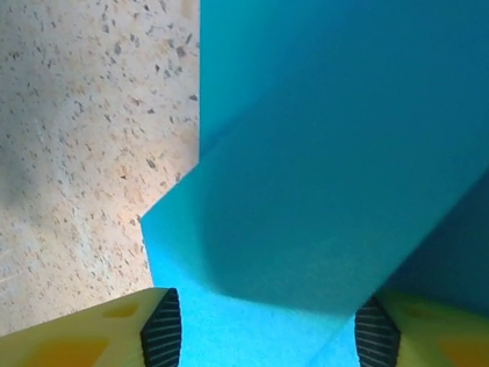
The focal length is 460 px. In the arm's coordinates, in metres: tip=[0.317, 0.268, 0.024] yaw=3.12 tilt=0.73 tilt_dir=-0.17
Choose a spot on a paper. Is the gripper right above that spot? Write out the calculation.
Paper: at (376, 126)
Going straight down, the gripper lands at: (268, 310)
Offset right in the picture ≈ 0.019 m
Offset up in the picture ≈ 0.042 m
Picture right, in the arm's axes = (cos(yaw), sin(yaw)) = (cos(3.12), sin(3.12)) = (-1.000, 0.022)
Picture up, in the arm's axes = (-sin(yaw), cos(yaw)) = (-0.022, -1.000)
Move = offset right × picture right + offset up × picture up = 0.019 × (-1.000, 0.022) + 0.042 × (-0.022, -1.000) = (-0.020, -0.042) m
Goal = tip + move = (0.317, 0.268) + (-0.020, -0.042) = (0.297, 0.226) m
Distance to move = √((-0.020)² + (-0.042)²) = 0.047 m
Lined up (within 0.02 m)? 0.047 ≥ 0.02, so no
